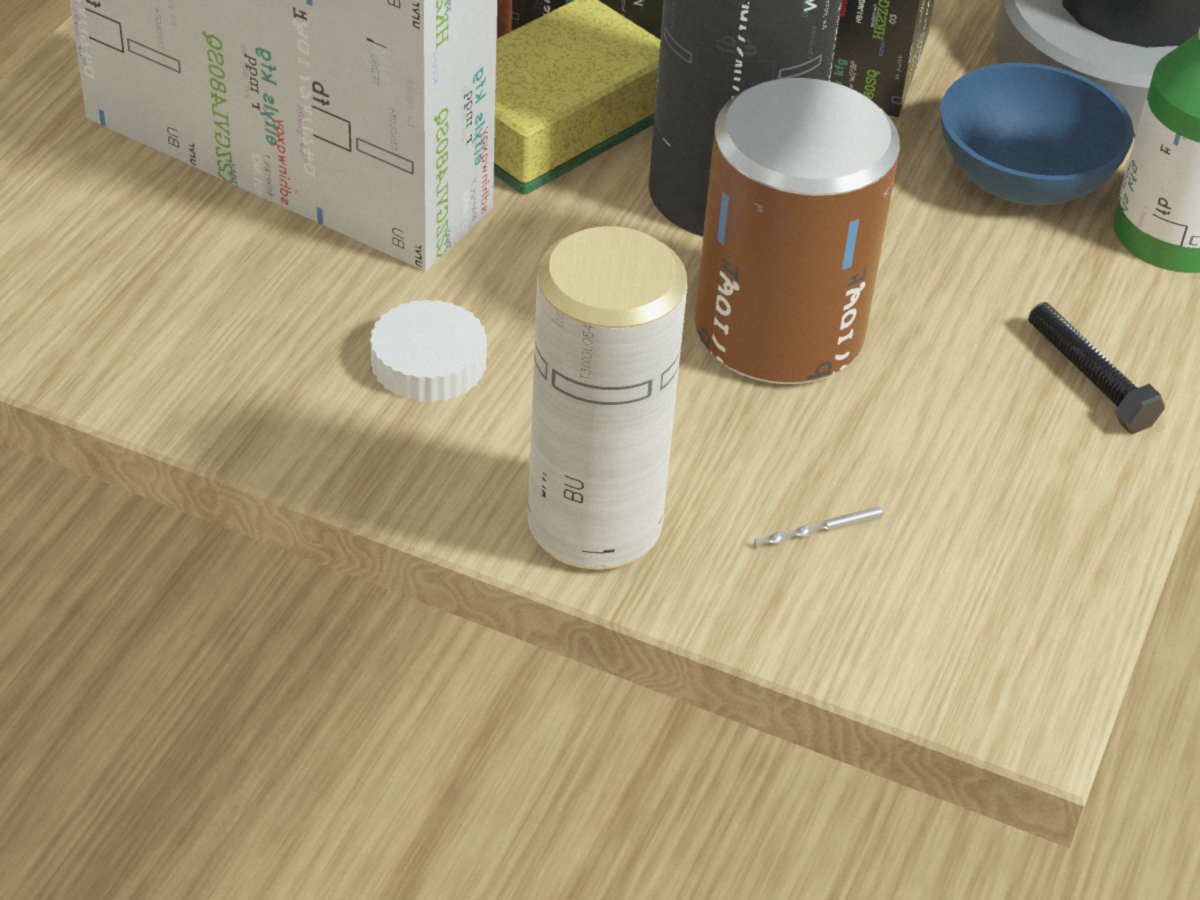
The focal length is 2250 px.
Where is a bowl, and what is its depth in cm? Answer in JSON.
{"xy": [1034, 132], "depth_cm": 107.2}
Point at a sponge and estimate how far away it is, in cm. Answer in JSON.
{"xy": [570, 91], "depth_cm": 102.6}
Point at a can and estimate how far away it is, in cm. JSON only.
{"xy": [603, 394], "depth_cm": 79.8}
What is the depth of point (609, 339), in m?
0.78
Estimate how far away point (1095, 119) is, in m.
1.06
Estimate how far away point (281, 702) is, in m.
1.81
